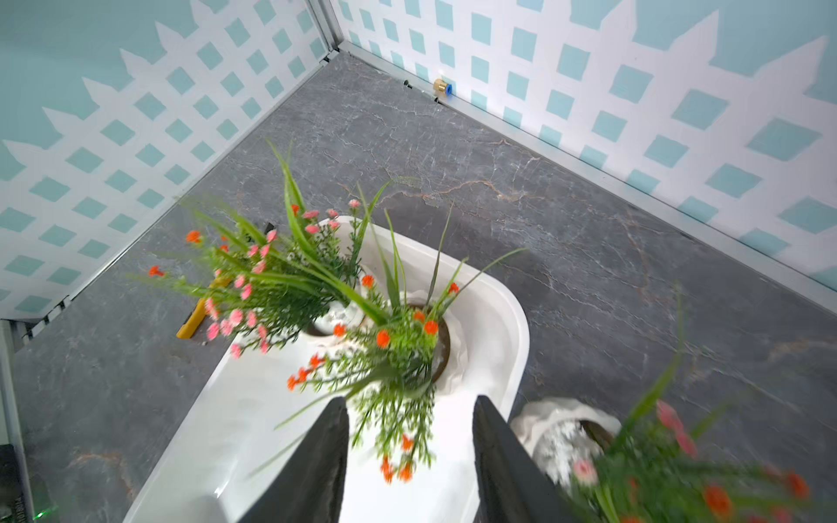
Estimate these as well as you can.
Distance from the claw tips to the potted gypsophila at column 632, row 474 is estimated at 13.2cm.
